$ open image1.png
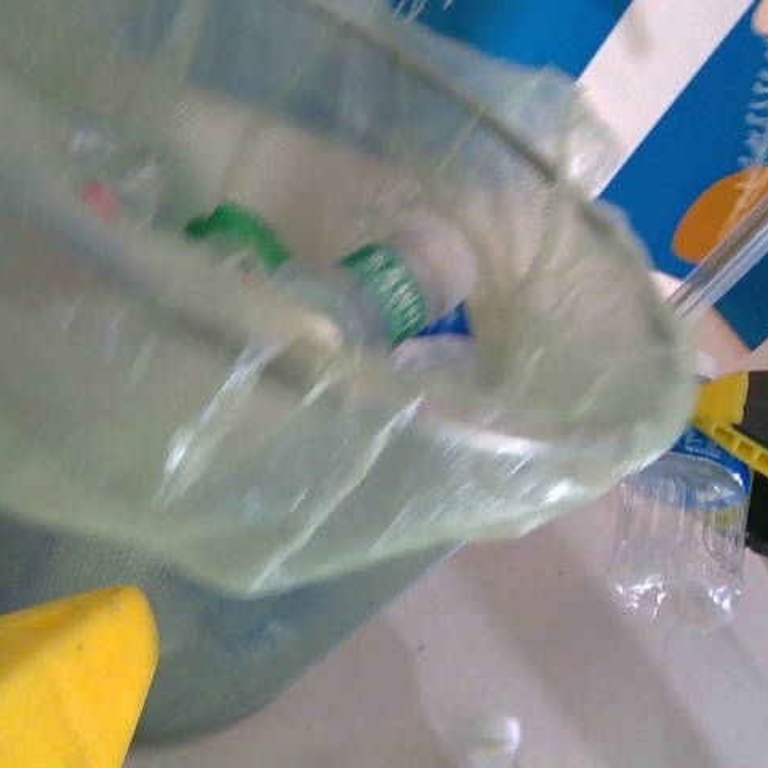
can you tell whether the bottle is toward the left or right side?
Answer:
Right.
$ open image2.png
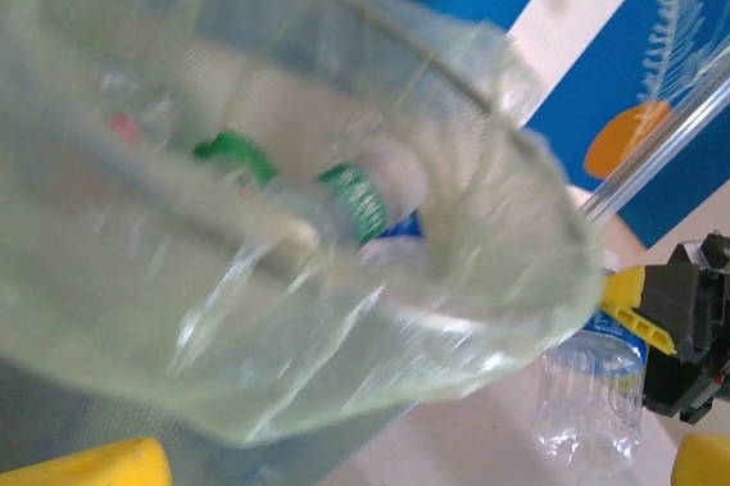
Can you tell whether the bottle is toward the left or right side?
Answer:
Right.
